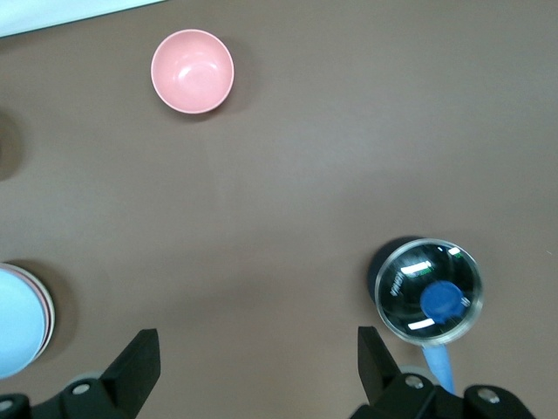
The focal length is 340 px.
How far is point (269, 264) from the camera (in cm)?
62.9
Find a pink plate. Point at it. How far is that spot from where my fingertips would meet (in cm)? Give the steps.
Where the fingertips would meet: at (259, 333), depth: about 16.4 cm
Pink plate: at (193, 69), depth: about 59.9 cm
Forward = object depth - fingertip depth = 59.9 - 16.4 = 43.5 cm
Right of the fingertips: about -14.6 cm
Down from the fingertips: about -31.2 cm
Total distance = sqrt(forward^2 + right^2 + down^2) = sqrt(43.5^2 + (-14.6)^2 + (-31.2)^2) = 55.5 cm
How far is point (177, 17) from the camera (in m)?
0.601
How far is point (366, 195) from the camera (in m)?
0.626
